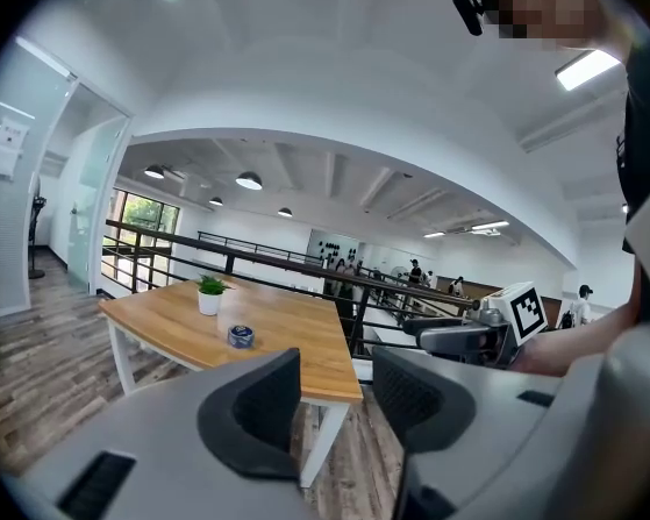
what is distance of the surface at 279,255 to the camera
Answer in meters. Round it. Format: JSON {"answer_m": 6.48}
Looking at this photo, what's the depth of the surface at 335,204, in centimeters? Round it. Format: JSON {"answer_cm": 651}
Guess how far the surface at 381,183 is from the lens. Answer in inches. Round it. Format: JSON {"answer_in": 179}
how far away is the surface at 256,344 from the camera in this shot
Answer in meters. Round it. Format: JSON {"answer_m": 0.57}
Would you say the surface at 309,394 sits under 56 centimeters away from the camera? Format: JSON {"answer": true}
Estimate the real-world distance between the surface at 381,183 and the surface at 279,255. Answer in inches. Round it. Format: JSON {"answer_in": 169}
